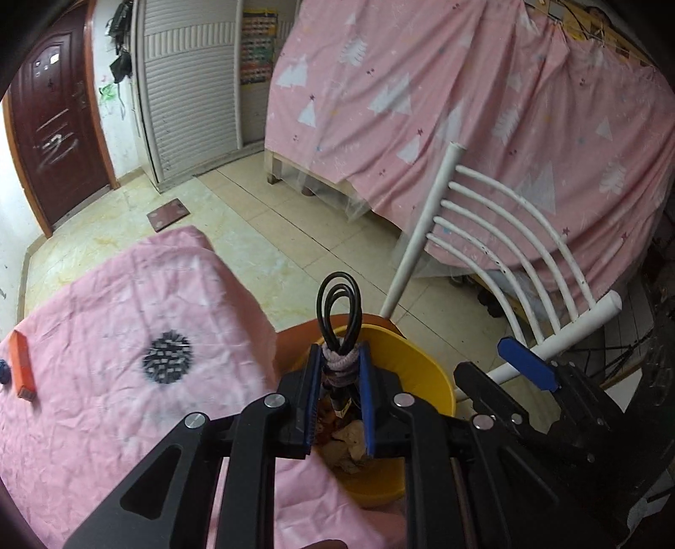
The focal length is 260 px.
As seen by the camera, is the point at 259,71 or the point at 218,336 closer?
the point at 218,336

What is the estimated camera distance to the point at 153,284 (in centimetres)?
21.5

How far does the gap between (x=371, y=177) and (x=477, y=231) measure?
21.45 inches

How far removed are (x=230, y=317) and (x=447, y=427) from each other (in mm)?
196

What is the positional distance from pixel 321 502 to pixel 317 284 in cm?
108.8

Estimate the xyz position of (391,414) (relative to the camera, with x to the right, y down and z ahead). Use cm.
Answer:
(1.7, 4.1, 7.5)

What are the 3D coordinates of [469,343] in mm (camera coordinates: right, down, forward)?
(624, 263, 1111)

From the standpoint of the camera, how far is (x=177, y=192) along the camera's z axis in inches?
60.56

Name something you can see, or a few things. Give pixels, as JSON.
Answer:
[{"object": "coiled black cable", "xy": [338, 313]}]

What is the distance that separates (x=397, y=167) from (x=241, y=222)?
91.2 centimetres

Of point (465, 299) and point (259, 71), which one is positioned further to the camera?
point (259, 71)

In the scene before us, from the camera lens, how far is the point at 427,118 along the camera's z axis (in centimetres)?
87.0

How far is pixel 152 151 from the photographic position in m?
1.259

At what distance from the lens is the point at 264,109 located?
5.742 feet

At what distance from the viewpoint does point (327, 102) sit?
1049 millimetres

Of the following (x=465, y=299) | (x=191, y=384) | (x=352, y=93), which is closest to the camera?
(x=191, y=384)

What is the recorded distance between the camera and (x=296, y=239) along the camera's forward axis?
1.367m

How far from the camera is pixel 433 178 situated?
0.965 meters
